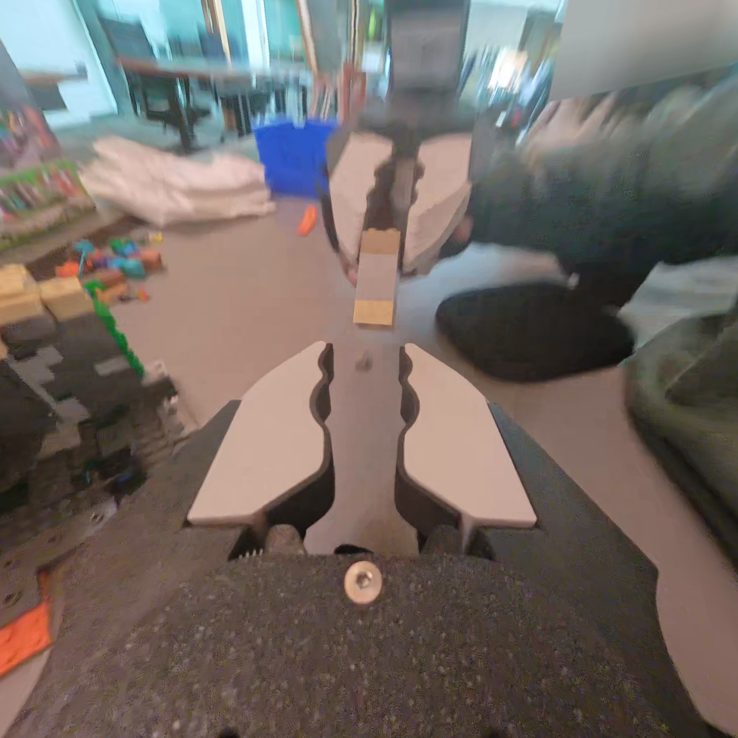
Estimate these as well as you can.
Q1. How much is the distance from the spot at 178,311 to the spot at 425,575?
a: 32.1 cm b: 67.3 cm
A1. a: 32.1 cm

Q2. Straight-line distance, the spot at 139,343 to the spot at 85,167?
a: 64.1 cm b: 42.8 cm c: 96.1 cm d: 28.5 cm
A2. b: 42.8 cm

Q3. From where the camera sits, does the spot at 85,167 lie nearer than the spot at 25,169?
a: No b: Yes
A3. a: No

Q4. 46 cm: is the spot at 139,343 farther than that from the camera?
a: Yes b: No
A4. b: No

